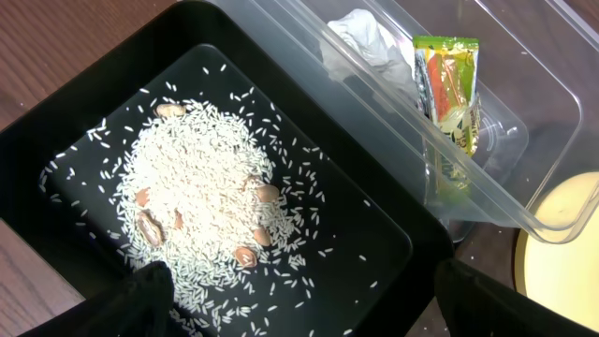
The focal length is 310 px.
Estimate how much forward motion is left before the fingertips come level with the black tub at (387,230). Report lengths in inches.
5.1 in
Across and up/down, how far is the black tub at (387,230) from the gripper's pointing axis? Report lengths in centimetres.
7.1 cm right / 8.2 cm down
